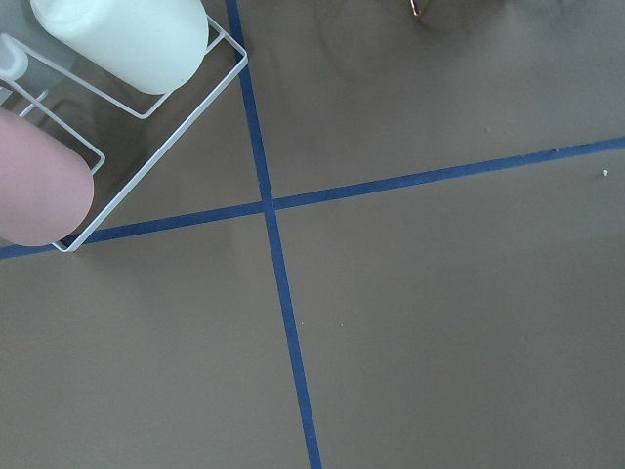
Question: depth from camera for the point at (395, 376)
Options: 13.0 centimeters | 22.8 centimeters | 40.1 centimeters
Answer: 40.1 centimeters

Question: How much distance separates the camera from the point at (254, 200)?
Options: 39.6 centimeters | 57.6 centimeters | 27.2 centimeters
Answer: 39.6 centimeters

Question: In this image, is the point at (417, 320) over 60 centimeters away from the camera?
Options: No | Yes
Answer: No

